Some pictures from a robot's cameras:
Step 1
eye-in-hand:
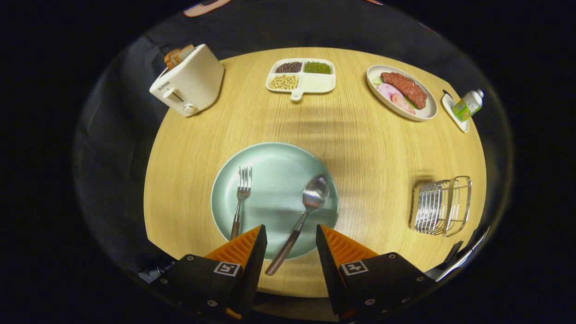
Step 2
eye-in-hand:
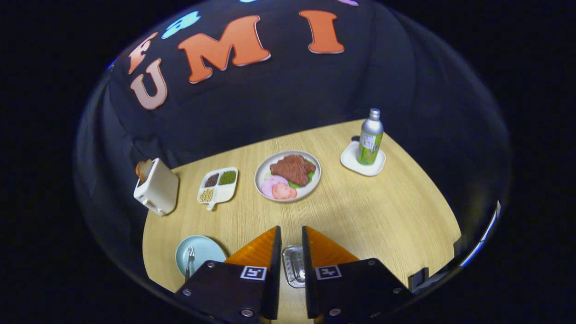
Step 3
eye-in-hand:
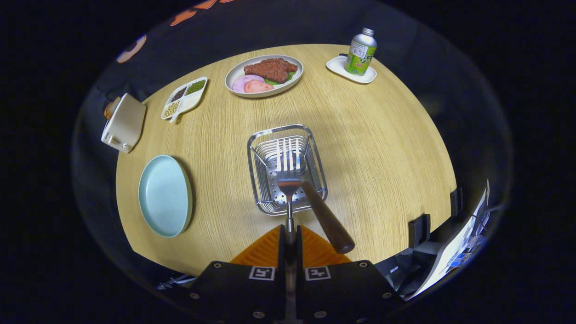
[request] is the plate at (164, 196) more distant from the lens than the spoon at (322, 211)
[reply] Yes
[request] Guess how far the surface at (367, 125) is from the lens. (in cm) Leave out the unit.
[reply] 27.8
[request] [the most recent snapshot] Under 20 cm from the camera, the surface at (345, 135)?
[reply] No
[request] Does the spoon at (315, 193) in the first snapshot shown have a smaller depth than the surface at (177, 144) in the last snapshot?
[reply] Yes
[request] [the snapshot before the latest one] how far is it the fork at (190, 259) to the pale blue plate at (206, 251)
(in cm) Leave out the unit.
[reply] 7.8
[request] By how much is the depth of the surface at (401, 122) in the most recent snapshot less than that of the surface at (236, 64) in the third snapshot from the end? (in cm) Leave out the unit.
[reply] 12.5
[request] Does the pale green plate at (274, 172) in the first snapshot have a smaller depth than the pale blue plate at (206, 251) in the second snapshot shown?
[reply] Yes
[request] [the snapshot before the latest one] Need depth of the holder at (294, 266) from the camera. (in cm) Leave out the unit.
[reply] 24.8
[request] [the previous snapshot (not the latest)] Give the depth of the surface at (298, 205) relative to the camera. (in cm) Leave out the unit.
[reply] 39.3
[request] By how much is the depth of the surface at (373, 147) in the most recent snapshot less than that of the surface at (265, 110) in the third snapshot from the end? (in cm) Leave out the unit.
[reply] 4.6
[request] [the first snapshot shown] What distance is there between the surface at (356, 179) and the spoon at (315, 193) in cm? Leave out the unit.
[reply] 8.2
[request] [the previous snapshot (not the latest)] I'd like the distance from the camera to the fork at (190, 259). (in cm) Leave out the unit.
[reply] 27.7
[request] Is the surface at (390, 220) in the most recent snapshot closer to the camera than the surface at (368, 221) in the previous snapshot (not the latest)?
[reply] Yes
